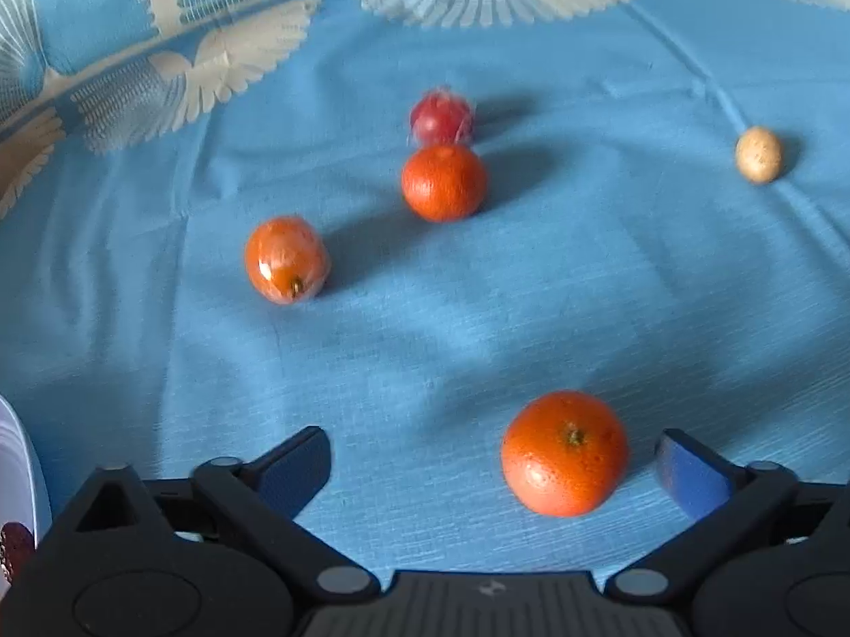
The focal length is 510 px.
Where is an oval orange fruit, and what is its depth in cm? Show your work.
Pixel: (564, 447)
Endpoints: (519, 499), (610, 408)
Size in the image = √((610 − 519)² + (499 − 408)²) = 129 px
Physical size ≈ 3.7 cm
Depth = focal length × physical size / size in the image = 510 × 3.7 / 129 = 14.6 cm
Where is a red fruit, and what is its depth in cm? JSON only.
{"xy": [439, 118], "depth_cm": 23.2}
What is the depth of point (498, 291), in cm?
19.7
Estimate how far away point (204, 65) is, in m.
0.35
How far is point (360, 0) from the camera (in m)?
0.36
